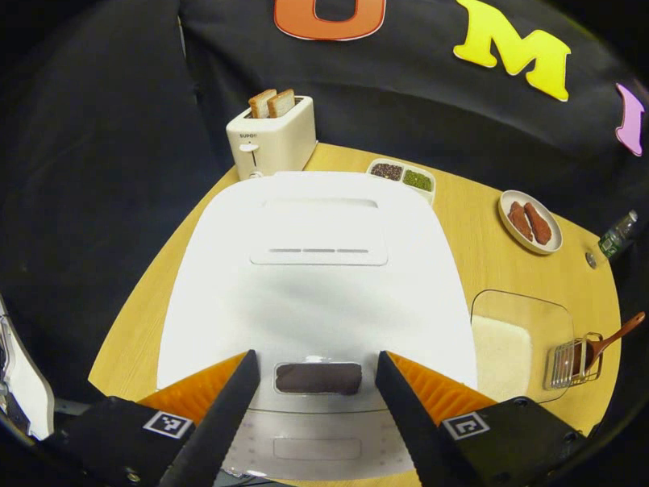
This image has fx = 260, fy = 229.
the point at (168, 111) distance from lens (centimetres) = 51.4
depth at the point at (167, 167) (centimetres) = 61.4
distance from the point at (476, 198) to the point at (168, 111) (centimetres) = 81.3
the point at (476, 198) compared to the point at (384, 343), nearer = point at (384, 343)
